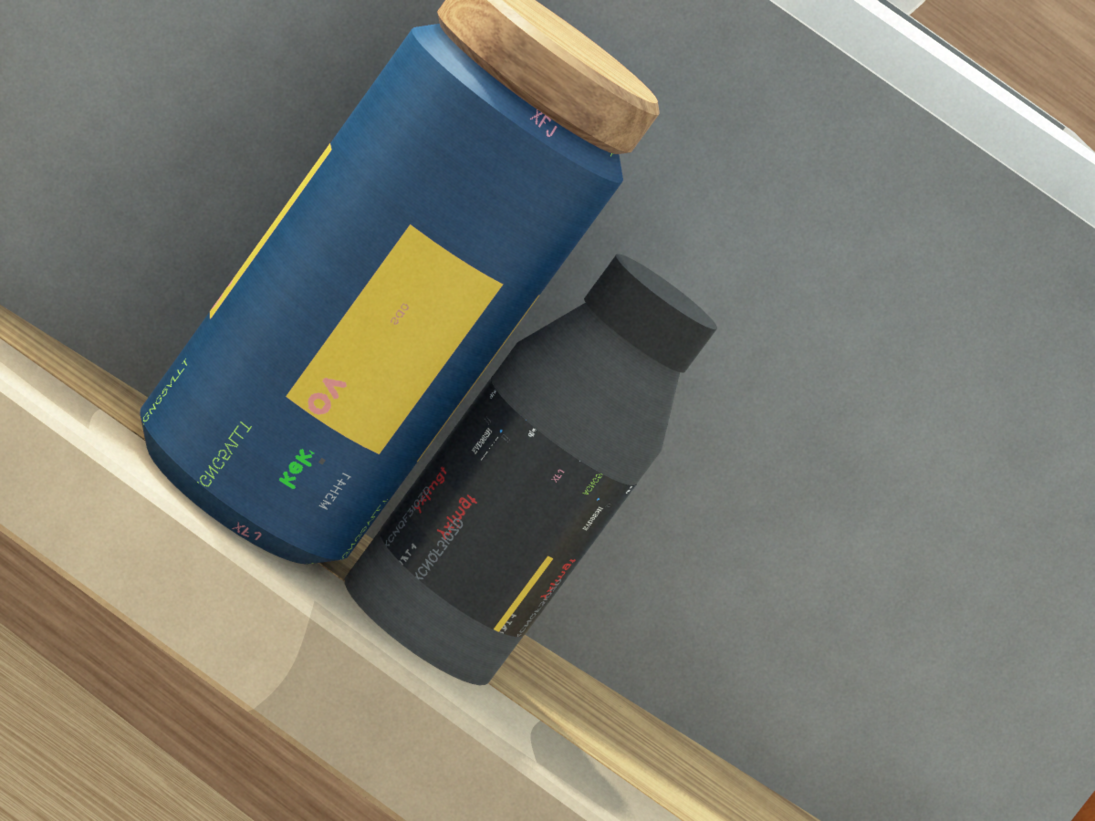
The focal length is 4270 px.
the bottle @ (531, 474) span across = 1.7 in.
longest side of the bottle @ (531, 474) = 4.2 in.
